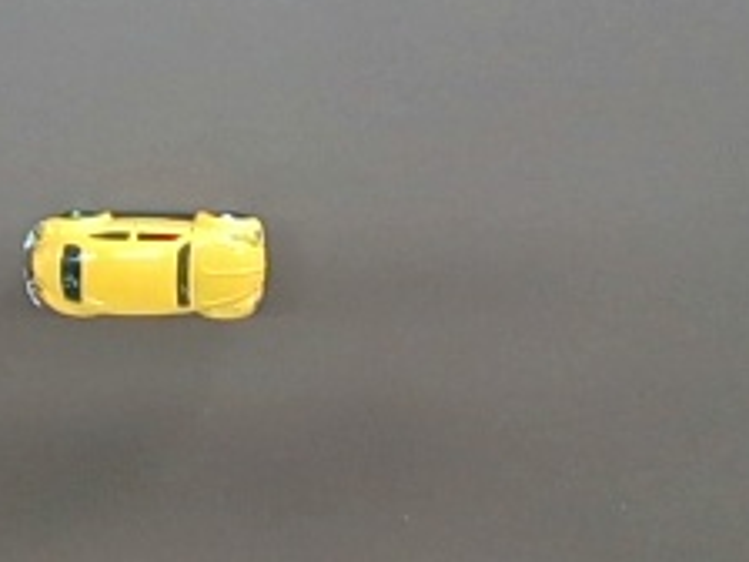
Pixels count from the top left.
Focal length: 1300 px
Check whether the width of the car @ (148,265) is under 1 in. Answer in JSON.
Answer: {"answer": false}
